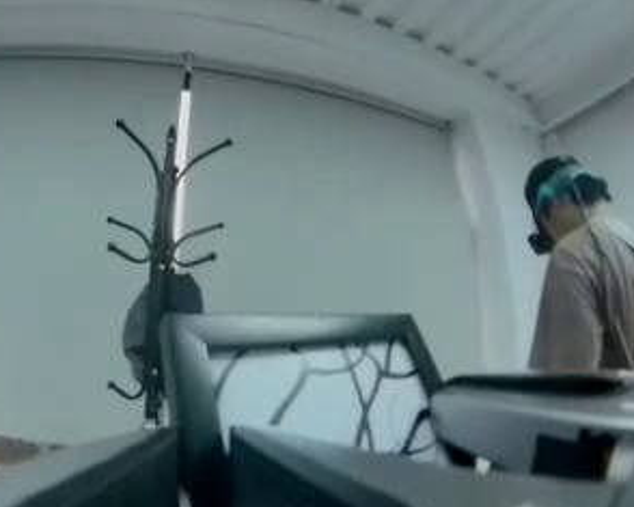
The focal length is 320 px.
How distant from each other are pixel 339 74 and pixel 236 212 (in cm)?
101.6

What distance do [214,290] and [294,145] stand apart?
0.787 metres

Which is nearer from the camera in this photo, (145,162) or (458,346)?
(145,162)

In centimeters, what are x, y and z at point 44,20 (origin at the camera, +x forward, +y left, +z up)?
(93.9, 110.9, 111.6)

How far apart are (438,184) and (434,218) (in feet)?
0.786

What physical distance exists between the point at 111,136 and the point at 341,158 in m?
1.080

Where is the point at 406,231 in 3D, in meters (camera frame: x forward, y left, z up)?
(1.728, -0.450, 0.107)

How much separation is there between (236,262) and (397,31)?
62.71 inches

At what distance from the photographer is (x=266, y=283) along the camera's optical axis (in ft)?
4.204

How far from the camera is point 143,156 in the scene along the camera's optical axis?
1.162m

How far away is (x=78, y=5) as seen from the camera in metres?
0.963

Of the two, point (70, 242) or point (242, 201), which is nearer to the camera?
point (70, 242)

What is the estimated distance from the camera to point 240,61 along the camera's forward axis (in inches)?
59.19

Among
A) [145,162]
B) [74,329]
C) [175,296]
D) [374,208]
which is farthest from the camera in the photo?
[374,208]

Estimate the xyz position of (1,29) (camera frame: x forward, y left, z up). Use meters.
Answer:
(0.857, 1.329, 1.118)

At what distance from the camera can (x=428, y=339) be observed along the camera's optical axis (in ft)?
5.363

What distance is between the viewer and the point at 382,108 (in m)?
1.911

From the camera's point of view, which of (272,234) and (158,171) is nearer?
(158,171)

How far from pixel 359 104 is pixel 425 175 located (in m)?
0.538

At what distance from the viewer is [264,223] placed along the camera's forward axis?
134.3 centimetres

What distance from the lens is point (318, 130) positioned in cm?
162.2

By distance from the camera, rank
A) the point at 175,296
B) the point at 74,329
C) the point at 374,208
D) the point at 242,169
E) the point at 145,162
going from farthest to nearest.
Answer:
the point at 374,208 > the point at 242,169 > the point at 145,162 > the point at 74,329 > the point at 175,296

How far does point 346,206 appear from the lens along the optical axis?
5.166 ft
